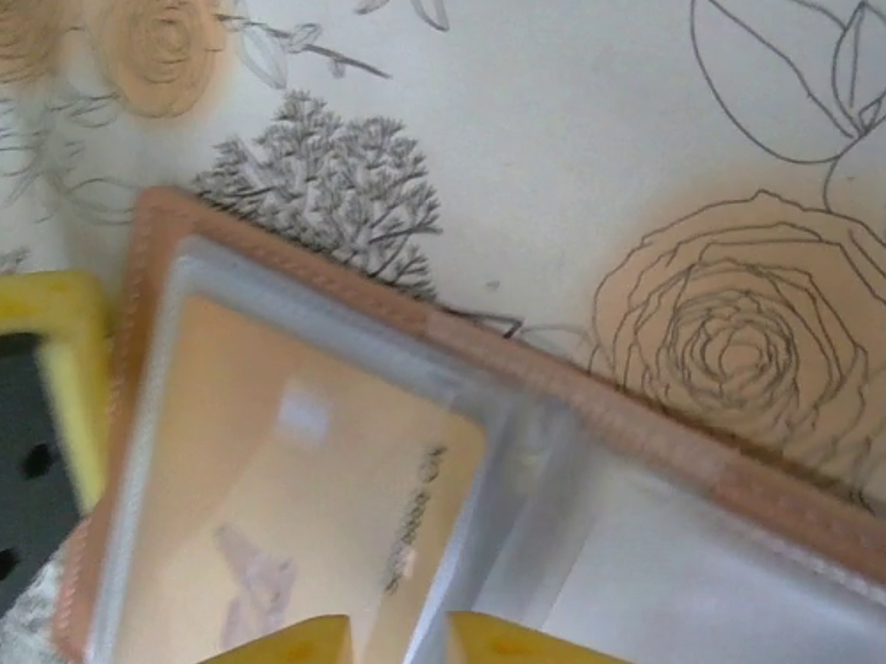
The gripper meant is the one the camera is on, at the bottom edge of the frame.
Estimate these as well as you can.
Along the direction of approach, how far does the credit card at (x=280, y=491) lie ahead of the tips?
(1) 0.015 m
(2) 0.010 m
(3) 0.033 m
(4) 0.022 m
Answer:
(3)
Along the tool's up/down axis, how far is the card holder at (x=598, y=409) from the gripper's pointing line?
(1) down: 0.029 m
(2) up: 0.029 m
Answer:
(2)
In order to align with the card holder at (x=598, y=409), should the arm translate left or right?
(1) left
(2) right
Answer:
(2)
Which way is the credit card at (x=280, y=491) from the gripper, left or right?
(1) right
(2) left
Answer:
(2)
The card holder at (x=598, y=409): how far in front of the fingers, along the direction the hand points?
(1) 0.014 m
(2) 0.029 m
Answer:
(1)
